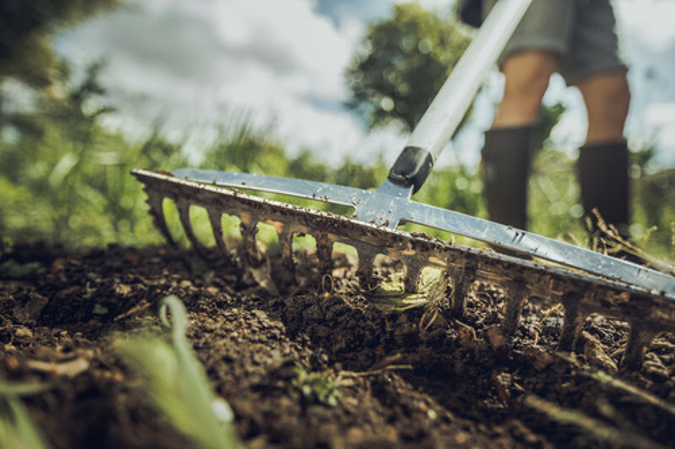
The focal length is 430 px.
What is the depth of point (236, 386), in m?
0.517
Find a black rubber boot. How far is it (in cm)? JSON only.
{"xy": [508, 174], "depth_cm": 111.3}
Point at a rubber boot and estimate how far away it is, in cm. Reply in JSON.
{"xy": [605, 186], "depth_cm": 118.3}
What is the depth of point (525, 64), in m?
1.136
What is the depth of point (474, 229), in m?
0.649
